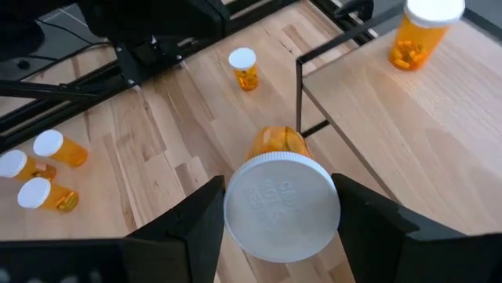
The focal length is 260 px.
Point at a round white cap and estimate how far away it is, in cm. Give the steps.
Location: (243, 56)
Endpoints: (233, 67), (251, 49)
Size in the image = sqrt((251 - 233)**2 + (67 - 49)**2) = 25 px
Actual size ~ 4.4 cm
Distance = focal length * actual size / size in the image = 260 * 4.4 / 25 = 45.8 cm
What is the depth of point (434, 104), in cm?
24.6
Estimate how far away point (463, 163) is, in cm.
22.0
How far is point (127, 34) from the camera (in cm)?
14.0
